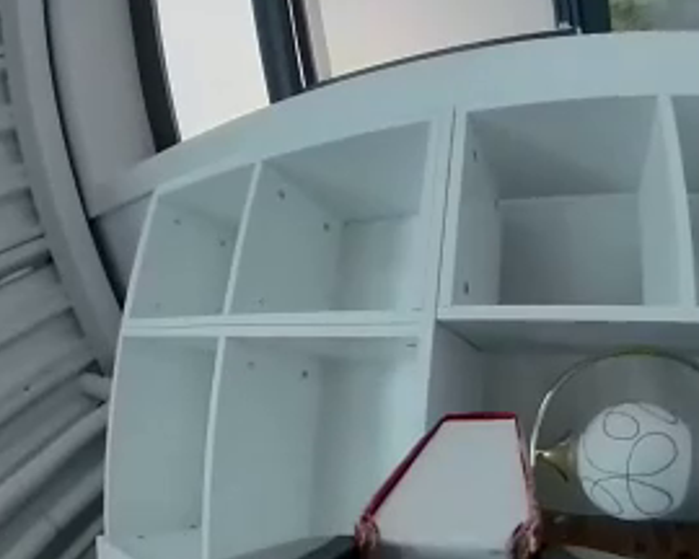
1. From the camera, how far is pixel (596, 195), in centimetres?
approx. 56.9 cm
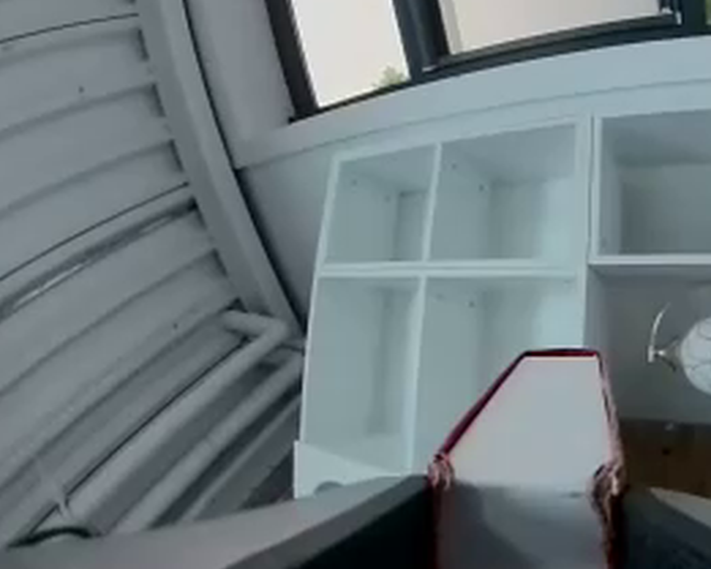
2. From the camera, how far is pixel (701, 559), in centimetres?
approx. 4.3 cm
